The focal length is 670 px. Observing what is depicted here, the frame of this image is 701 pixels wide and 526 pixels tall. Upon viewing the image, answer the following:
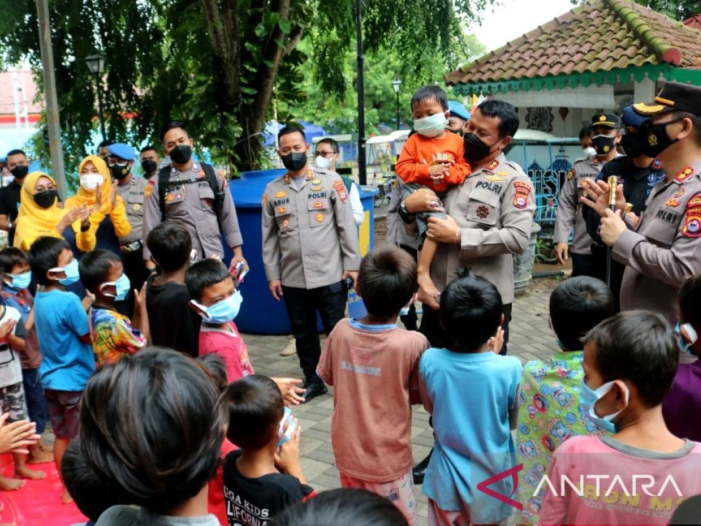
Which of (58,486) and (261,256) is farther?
(261,256)

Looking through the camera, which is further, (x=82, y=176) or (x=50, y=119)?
(x=50, y=119)

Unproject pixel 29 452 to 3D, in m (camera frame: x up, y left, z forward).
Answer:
(-1.13, 1.93, 4.00)

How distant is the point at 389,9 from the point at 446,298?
8.21m

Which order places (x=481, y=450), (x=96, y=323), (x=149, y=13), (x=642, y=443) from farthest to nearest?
(x=149, y=13) > (x=96, y=323) > (x=481, y=450) > (x=642, y=443)

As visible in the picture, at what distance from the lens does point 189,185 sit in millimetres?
4913

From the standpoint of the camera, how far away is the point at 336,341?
2.73 m

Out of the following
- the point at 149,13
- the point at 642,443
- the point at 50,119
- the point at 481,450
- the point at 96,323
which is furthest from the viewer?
the point at 149,13

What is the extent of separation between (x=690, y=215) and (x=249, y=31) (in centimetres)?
571

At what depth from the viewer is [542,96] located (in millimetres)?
10143

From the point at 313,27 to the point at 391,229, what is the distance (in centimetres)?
710

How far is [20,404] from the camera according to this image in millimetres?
3902

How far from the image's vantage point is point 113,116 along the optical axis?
9237 mm

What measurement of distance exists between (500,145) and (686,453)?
6.80 feet

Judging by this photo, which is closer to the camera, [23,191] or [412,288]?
[412,288]

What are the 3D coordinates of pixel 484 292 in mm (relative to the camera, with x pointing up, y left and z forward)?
(-106, -487, 2435)

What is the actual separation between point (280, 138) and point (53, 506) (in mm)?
2722

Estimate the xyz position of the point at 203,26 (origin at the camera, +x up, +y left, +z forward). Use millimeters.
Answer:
(2666, 1654, 7533)

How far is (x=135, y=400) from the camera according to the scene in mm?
1303

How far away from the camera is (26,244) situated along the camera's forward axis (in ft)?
15.7

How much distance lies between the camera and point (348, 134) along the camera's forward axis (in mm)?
30267

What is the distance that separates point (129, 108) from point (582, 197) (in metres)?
7.76

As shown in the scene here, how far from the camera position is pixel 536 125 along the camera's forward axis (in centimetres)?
1179
